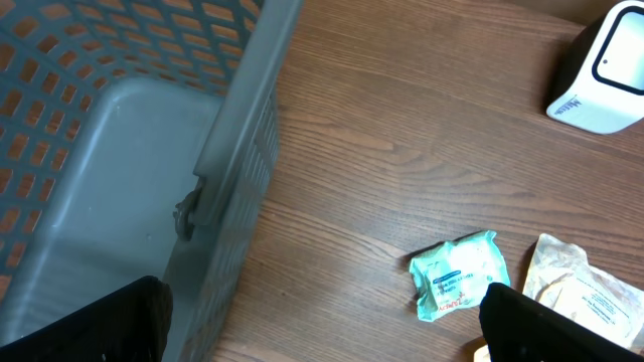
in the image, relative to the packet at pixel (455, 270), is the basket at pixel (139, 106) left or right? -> left
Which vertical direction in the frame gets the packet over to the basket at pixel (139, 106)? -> up
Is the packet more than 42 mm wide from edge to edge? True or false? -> true
